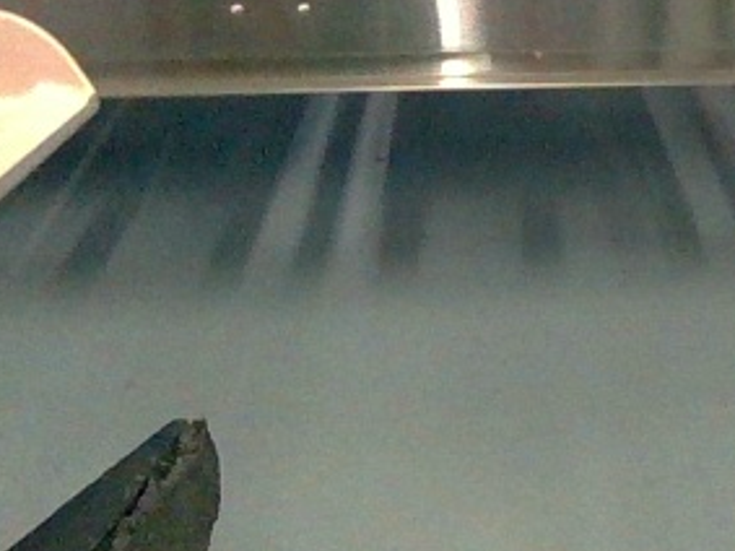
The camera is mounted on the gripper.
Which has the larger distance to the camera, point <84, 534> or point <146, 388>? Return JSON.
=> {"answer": "point <146, 388>"}
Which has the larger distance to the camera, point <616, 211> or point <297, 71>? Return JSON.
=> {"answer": "point <616, 211>"}
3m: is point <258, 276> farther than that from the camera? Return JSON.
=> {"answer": false}
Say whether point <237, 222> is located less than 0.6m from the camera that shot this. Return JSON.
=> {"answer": false}
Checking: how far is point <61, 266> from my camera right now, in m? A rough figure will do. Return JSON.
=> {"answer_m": 1.3}
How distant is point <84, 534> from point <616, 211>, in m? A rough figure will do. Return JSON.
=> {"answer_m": 1.2}
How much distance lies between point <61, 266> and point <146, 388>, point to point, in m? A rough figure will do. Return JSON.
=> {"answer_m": 0.3}
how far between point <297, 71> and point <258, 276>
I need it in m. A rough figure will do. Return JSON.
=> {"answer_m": 0.3}
